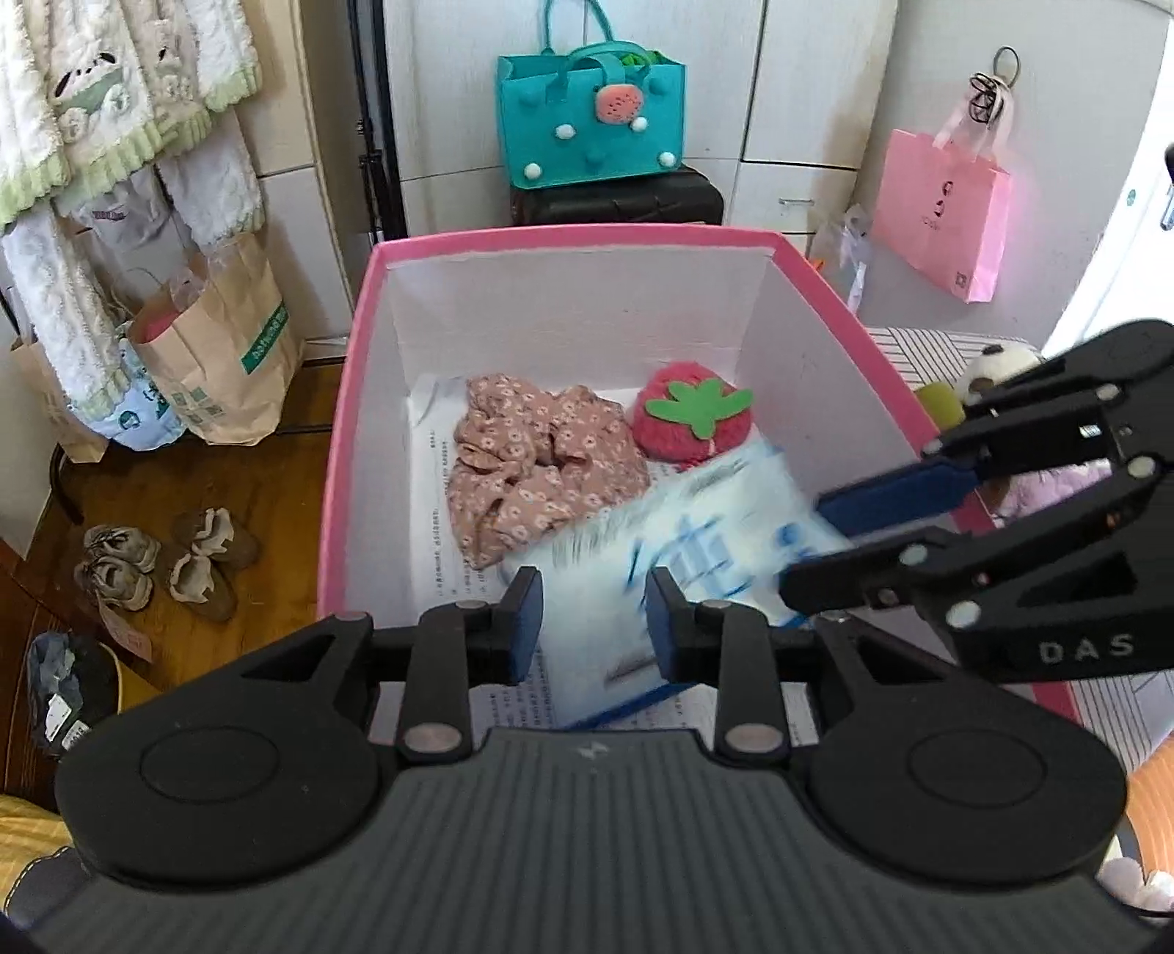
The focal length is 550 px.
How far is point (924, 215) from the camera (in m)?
0.85
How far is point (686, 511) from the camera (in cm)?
18.8
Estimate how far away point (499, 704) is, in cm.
20.5
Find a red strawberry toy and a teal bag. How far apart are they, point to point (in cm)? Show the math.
Red strawberry toy: pixel (687, 415), depth ≈ 27.3 cm
Teal bag: pixel (593, 114), depth ≈ 72.3 cm
Offset across the image ≈ 49.9 cm
Depth offset = 72.3 - 27.3 = 45.0 cm
Straight-line distance = √(offset across the image² + depth offset²) = √(49.9² + 45.0²) = 67.2 cm
